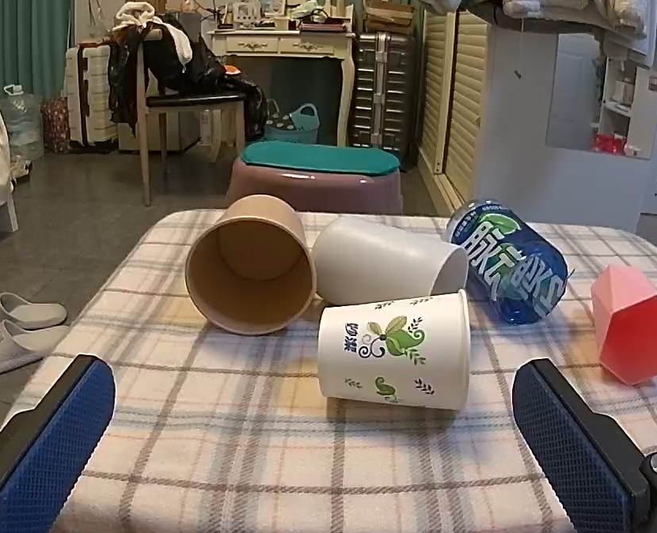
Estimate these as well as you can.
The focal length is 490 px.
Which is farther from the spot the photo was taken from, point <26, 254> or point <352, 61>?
point <352, 61>
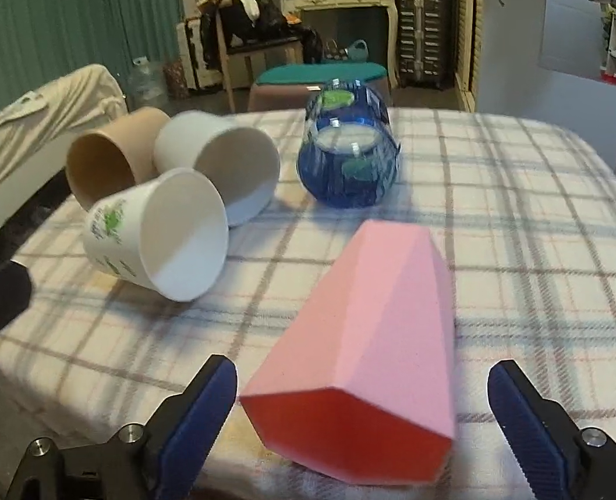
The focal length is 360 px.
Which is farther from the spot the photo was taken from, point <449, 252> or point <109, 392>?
point <449, 252>
